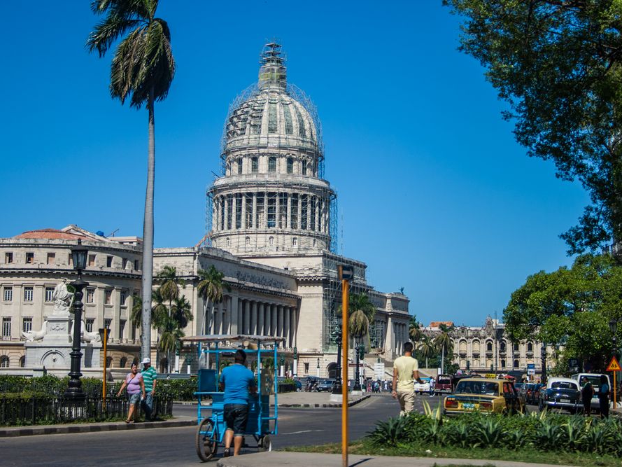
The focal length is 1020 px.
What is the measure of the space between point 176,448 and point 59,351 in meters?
23.5

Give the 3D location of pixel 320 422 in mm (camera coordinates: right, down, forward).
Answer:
(339, 6543, 35405)

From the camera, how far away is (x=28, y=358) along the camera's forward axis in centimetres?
4509

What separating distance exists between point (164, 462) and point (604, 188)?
14.2m

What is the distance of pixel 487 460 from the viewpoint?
18.0 meters

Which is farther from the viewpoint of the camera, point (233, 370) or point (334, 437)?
point (334, 437)

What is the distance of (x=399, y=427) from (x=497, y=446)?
1.91 metres

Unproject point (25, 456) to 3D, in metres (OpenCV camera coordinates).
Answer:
(-5.57, 4.34, 19.96)

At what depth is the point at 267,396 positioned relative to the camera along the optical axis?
20488mm

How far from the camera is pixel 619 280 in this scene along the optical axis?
71717 mm

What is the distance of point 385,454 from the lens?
18.9 m

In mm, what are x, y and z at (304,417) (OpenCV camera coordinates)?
(-245, 7161, 39783)

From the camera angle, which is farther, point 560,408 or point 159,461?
point 560,408

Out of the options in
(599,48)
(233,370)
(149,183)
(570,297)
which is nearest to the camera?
(233,370)

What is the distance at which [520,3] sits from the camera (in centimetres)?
2512

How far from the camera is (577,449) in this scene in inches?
754

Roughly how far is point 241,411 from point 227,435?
571mm

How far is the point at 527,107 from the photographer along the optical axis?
87.9 feet

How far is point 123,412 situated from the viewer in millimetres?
29790

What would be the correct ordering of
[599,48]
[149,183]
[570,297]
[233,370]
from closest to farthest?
[233,370] < [599,48] < [149,183] < [570,297]

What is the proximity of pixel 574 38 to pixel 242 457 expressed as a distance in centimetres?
1344

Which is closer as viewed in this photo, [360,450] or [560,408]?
[360,450]

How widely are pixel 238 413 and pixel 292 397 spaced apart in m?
46.9
